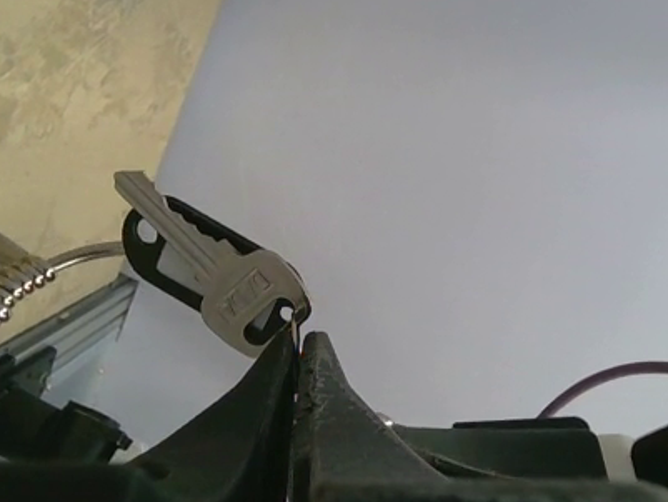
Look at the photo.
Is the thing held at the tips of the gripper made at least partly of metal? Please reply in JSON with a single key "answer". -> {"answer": "yes"}
the depth at pixel <590, 324>? Reply in plain English. -> The camera sees pixel <590, 324> at a depth of 80.9 centimetres.
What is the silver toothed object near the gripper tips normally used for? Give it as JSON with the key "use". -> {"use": "opening and closing a lock"}
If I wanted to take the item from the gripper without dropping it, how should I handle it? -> Hold it firmly before the jaws open.
how far away is pixel <47, 215> from the camera in this shot
Reply in plain English. -> The z-distance from the camera to pixel <47, 215> is 59.5 centimetres.
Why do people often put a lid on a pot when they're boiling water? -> It keeps heat in, so water boils faster.
